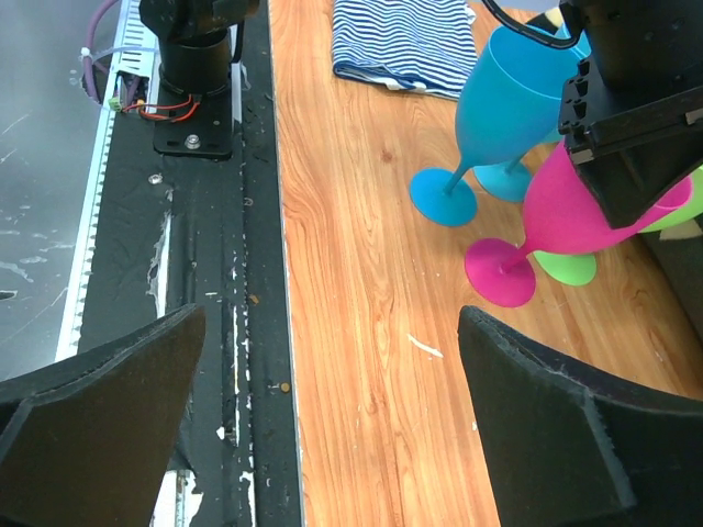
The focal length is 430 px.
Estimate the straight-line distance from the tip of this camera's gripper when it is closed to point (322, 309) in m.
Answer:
0.205

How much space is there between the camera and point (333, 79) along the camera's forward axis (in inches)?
19.72

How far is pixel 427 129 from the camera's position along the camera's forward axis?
49.6 cm

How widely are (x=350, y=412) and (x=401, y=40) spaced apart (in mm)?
459

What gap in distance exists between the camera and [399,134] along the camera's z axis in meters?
0.479

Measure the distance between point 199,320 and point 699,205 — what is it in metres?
0.354

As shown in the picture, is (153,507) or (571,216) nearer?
(153,507)

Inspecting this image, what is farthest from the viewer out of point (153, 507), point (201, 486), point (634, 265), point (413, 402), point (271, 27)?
point (271, 27)

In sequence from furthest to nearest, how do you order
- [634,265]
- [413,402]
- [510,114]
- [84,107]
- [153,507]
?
1. [634,265]
2. [84,107]
3. [413,402]
4. [510,114]
5. [153,507]

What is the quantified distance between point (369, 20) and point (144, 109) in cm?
31.6

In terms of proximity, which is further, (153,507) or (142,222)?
(142,222)

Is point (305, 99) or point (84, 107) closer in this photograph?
point (84, 107)

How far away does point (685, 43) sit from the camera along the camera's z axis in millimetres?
167

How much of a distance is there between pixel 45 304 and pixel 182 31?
23.7cm

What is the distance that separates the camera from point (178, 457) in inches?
10.86

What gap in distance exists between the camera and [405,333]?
0.359 metres

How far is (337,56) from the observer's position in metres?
0.500

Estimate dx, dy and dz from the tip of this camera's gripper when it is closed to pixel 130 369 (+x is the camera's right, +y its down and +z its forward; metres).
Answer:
(-0.044, 0.006, -0.051)

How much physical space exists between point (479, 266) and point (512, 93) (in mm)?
169

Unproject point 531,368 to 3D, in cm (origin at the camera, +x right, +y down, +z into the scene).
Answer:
(3.9, 2.3, 9.1)

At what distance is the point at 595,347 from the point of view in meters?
0.396

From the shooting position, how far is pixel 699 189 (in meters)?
0.297

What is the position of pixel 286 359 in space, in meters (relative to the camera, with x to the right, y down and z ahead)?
(-0.048, 0.076, 0.330)

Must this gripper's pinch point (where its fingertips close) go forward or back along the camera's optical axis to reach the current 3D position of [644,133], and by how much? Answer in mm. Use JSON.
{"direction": "forward", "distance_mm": 47}

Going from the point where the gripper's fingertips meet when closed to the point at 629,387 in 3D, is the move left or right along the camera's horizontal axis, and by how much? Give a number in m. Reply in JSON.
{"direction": "right", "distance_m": 0.059}

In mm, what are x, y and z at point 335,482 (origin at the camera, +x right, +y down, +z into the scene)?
(-9, 152, 291)

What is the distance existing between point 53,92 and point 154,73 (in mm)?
94
